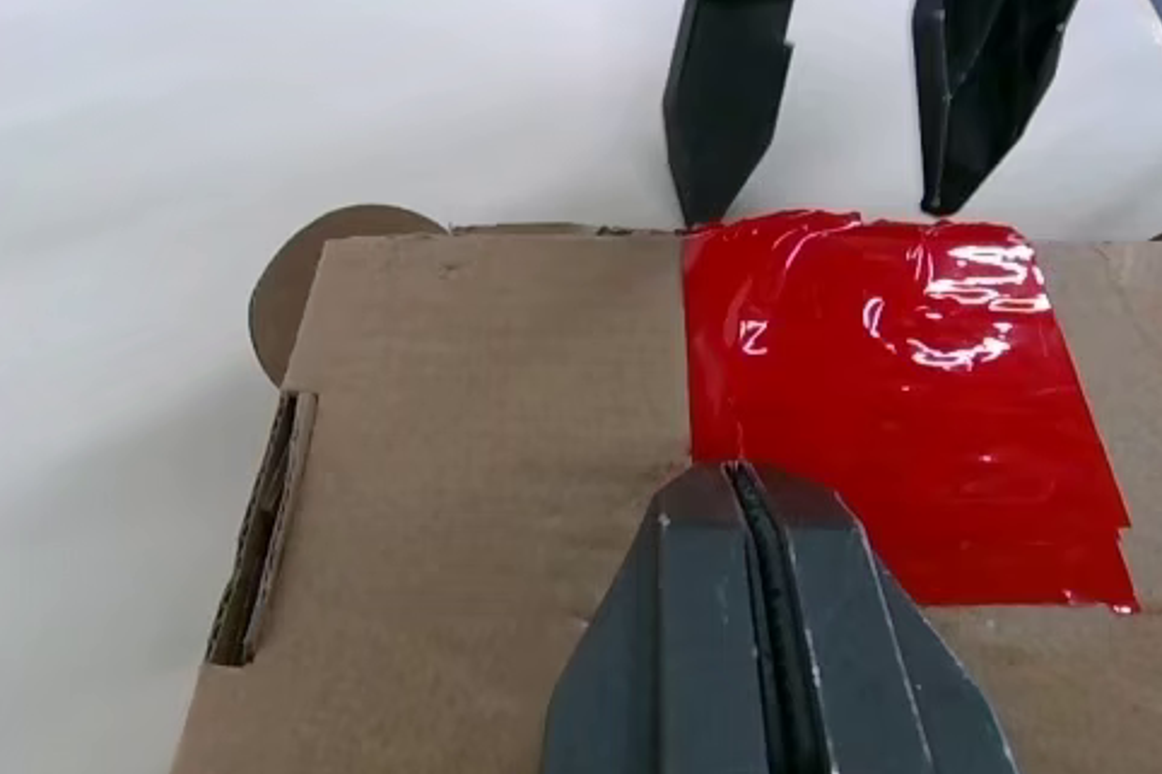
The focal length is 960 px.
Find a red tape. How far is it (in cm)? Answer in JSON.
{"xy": [881, 360], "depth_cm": 11.6}
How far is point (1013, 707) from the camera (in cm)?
9.1
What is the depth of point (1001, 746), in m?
0.06
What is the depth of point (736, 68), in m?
0.18
